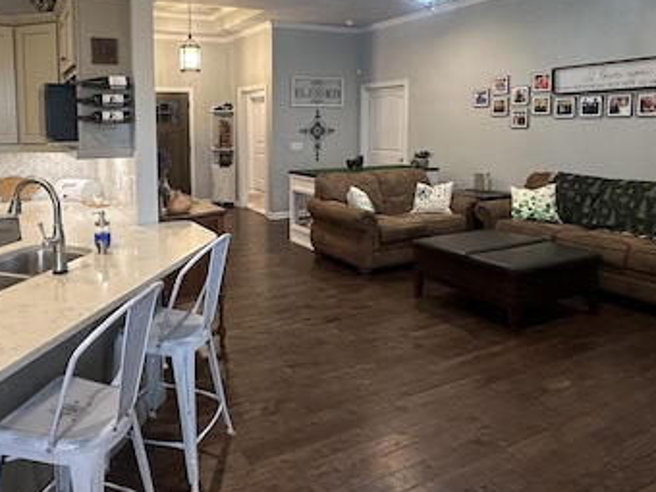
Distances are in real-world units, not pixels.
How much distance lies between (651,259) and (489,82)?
2.88 meters

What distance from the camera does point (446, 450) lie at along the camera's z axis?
264 cm

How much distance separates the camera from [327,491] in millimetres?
2277

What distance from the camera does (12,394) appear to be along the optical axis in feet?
5.45

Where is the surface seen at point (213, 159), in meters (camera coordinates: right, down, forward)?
(-2.10, -1.59, 8.52)

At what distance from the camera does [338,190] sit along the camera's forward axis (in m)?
5.66

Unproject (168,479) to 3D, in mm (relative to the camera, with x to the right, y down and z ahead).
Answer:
(-712, 989, 2226)

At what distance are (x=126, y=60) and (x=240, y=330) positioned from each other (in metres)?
2.11

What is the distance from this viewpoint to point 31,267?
2.31m

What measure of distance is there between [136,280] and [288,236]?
4839mm

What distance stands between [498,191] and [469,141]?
0.76 m

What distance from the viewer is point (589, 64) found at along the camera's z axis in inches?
213

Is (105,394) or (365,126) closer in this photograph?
(105,394)

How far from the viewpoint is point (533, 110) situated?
5.97 metres

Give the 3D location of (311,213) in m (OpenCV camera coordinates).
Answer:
(-0.23, -0.41, 5.67)

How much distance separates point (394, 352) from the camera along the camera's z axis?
11.8 feet

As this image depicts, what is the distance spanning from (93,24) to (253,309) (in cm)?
254

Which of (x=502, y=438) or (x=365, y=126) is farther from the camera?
(x=365, y=126)

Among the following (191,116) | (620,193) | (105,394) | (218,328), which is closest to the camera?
(105,394)

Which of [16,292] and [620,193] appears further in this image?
[620,193]

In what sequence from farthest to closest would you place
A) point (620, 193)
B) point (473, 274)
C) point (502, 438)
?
point (620, 193) → point (473, 274) → point (502, 438)

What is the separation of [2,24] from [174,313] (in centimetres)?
276

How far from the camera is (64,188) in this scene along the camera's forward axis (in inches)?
147
